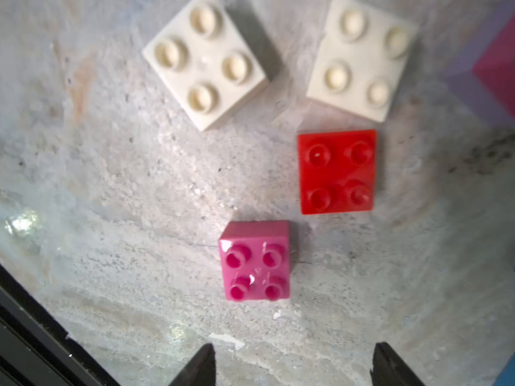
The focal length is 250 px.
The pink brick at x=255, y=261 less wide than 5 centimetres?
yes

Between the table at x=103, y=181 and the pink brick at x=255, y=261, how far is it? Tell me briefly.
That's roughly 8.3 centimetres.

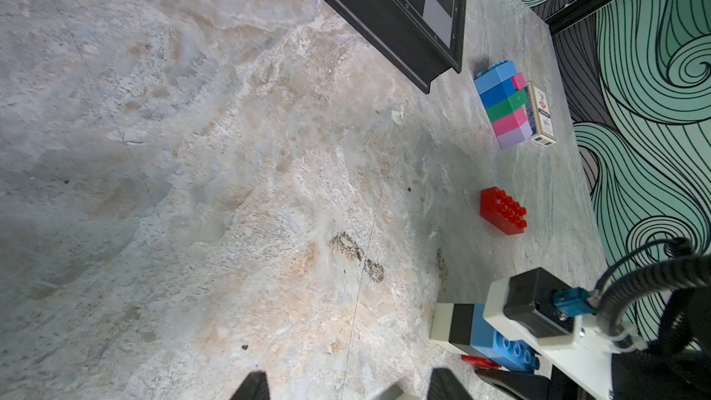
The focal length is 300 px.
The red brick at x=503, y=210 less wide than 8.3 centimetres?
yes

